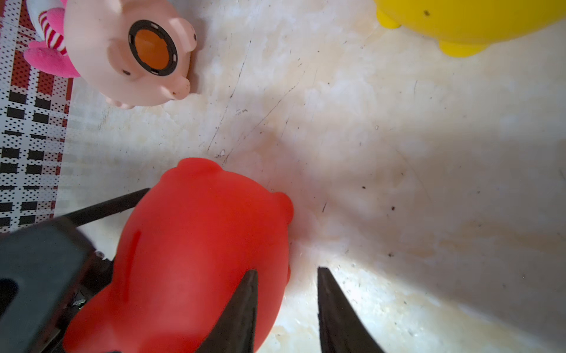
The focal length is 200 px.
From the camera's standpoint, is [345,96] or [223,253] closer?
[223,253]

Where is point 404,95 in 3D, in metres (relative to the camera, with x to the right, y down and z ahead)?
(0.082, -0.050, 0.136)

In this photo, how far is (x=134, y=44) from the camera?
180 mm

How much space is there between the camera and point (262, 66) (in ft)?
0.638

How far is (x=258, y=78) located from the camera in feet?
0.644

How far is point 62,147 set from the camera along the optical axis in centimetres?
48.1

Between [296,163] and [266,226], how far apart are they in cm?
7.1

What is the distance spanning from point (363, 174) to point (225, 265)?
0.354 feet

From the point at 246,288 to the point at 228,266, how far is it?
0.016m

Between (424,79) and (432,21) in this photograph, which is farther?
(424,79)

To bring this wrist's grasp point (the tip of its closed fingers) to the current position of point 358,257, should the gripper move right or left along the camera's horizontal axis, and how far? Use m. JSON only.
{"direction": "right", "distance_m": 0.053}

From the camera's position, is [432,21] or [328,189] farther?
[328,189]

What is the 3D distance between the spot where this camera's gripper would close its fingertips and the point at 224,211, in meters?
0.046

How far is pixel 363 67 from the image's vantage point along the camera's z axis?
5.88 inches

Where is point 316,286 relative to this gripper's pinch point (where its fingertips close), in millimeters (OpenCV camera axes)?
(24, 32, 61)

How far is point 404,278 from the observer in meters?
0.130

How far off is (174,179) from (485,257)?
0.180 metres

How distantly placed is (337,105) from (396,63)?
1.83 inches

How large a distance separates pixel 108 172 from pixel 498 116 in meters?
0.478

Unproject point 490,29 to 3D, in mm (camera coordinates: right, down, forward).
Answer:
(91, -59, 86)

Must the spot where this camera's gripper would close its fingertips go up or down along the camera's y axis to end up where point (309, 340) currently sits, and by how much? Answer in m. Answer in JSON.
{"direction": "down", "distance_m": 0.073}

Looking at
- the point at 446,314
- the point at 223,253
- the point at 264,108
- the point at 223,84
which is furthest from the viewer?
the point at 223,84

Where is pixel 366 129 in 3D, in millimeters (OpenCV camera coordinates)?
(60, -30, 146)

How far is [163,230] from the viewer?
0.093 m

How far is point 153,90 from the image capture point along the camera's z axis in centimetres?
20.2

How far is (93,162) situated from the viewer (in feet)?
1.214

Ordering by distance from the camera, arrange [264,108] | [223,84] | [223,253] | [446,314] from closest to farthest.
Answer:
[223,253], [446,314], [264,108], [223,84]
